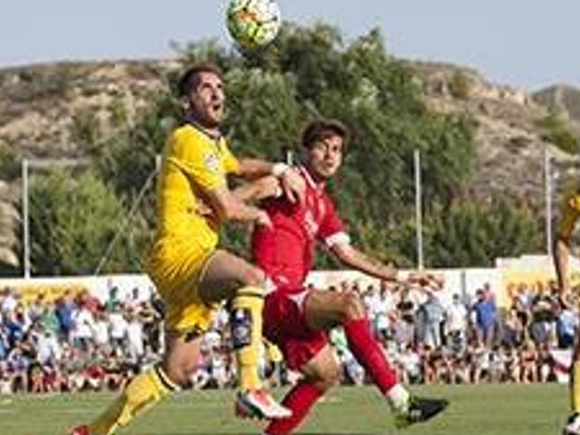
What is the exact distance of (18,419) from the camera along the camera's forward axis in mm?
23460

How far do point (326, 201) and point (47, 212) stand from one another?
200 feet

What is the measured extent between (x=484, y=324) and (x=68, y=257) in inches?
1380

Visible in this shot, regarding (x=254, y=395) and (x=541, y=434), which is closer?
(x=254, y=395)

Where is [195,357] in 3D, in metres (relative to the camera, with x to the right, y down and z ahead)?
(-0.57, 0.85, 14.43)

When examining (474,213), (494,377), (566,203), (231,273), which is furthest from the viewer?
(474,213)

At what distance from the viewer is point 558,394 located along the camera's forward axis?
27.4m

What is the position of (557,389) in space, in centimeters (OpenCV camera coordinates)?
(329, 212, 2932)

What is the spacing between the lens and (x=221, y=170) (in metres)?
14.5

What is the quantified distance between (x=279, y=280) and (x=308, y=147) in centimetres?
90

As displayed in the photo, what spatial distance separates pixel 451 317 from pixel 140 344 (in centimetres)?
534

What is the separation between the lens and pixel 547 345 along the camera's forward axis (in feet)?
129

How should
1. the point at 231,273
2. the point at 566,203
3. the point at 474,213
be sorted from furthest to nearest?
the point at 474,213, the point at 566,203, the point at 231,273

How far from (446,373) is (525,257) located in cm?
2138

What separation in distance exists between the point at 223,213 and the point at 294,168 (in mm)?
1282

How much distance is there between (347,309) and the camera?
1519 centimetres

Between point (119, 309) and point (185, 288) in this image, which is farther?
point (119, 309)

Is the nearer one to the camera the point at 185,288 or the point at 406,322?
the point at 185,288

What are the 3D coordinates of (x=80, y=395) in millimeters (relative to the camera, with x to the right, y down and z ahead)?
(-2811, 2392, 31976)

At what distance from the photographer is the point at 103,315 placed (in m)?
42.1

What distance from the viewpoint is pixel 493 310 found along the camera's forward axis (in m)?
40.6

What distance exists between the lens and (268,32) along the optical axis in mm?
18110

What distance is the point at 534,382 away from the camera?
3618cm
